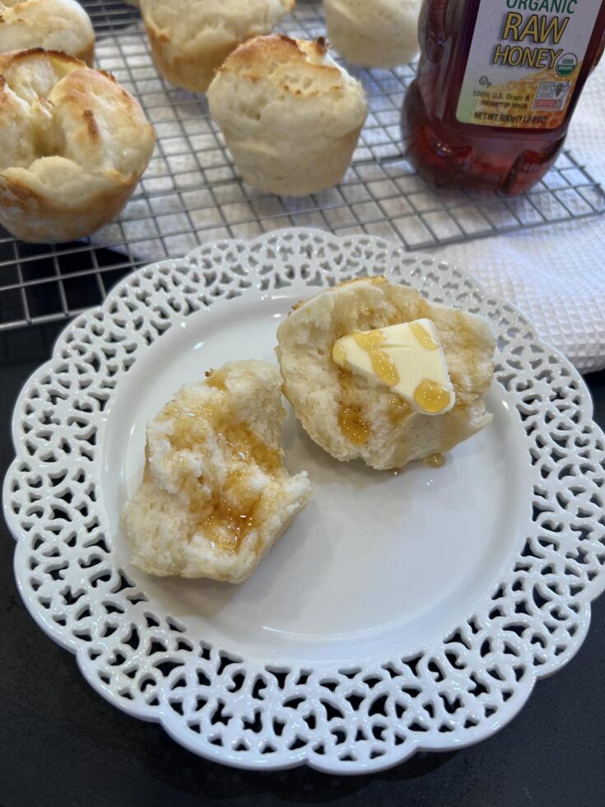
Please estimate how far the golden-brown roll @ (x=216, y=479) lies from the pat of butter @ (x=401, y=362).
Roughly 7.3 cm in a straight line.
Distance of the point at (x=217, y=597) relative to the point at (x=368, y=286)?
Around 11.9 cm, point to point.
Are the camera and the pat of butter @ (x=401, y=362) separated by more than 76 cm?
no
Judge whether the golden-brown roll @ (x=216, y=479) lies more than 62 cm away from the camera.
no
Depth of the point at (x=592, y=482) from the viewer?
Approximately 35.4 cm.
